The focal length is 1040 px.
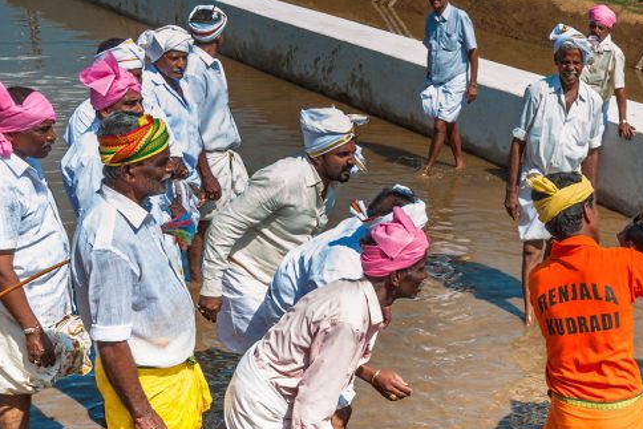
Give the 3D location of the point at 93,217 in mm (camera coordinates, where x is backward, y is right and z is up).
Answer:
(-3518, -775, -9)

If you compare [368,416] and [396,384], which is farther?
[368,416]

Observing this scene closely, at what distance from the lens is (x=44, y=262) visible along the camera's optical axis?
4.36m

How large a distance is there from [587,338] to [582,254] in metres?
0.29

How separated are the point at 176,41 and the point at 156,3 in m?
10.4

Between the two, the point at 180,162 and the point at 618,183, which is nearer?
the point at 180,162

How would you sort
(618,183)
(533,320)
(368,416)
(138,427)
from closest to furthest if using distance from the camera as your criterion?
1. (138,427)
2. (368,416)
3. (533,320)
4. (618,183)

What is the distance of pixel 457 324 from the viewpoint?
654 cm

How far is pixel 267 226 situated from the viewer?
470cm

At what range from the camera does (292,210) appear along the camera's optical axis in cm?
461

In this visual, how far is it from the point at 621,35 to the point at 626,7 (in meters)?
1.48

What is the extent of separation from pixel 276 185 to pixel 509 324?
2.58m

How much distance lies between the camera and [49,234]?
4398mm

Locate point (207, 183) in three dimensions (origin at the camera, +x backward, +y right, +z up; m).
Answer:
(-6.36, -0.70, 0.19)

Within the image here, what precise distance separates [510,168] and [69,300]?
3017 millimetres

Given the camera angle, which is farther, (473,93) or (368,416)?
(473,93)

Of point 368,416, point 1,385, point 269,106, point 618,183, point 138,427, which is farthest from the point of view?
point 269,106

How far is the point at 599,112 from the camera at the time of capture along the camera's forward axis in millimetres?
6321

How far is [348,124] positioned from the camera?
4.51 metres

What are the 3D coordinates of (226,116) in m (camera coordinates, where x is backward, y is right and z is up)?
(-6.66, -0.61, 0.63)

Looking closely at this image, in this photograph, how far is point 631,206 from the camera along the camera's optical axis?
8206mm

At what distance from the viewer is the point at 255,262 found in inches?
186

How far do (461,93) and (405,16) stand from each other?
1112cm
